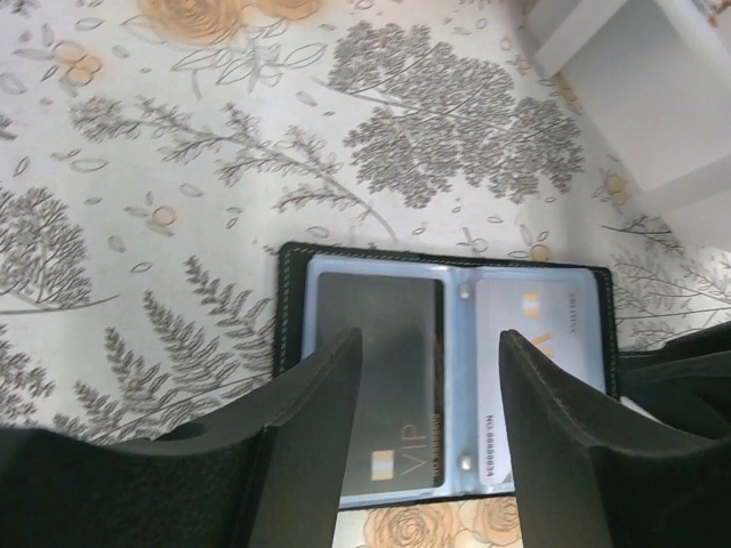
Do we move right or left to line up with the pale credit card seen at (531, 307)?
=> right
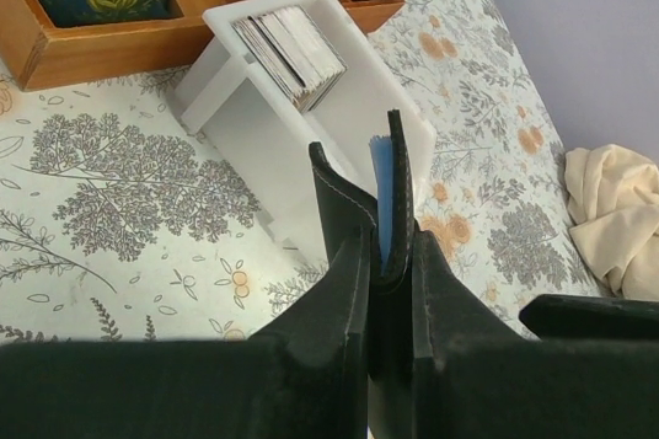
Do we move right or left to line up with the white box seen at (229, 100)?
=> left
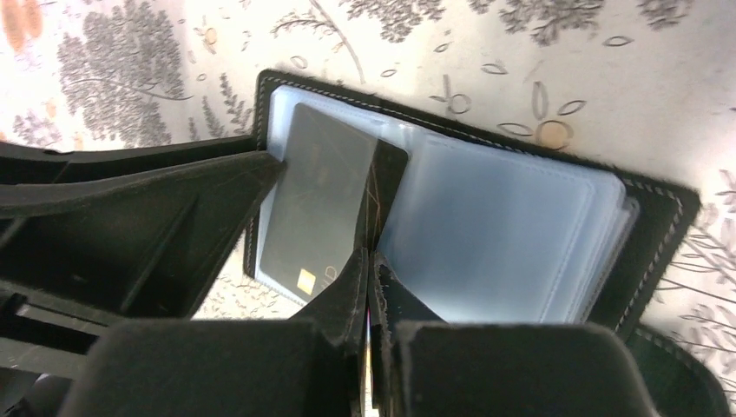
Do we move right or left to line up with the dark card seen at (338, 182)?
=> left
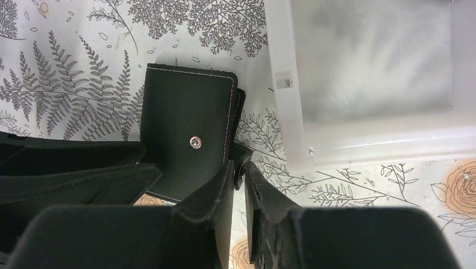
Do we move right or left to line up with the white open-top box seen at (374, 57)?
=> right
